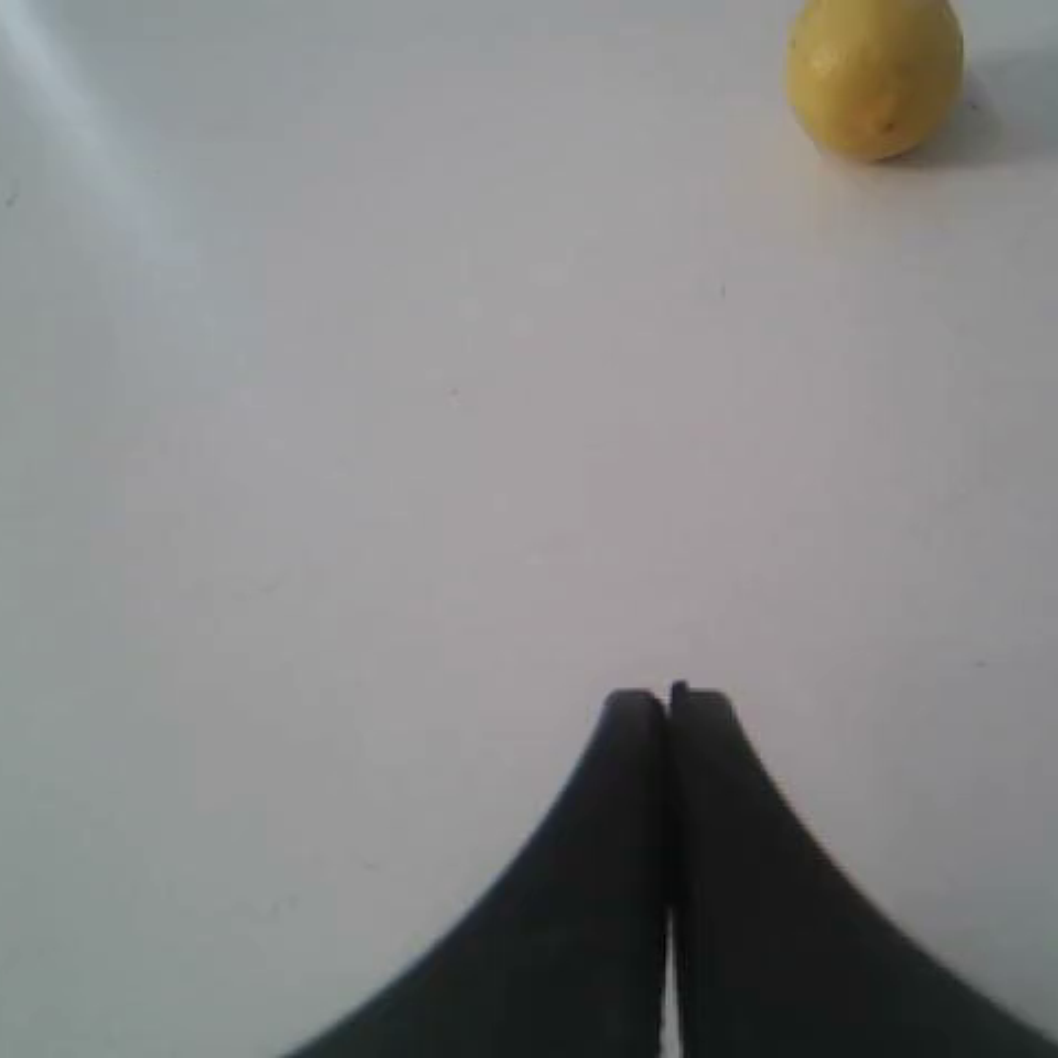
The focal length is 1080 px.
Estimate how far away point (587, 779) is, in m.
0.10
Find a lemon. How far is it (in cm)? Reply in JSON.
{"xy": [871, 65], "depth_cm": 32.0}
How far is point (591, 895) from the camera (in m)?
0.08
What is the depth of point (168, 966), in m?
0.22
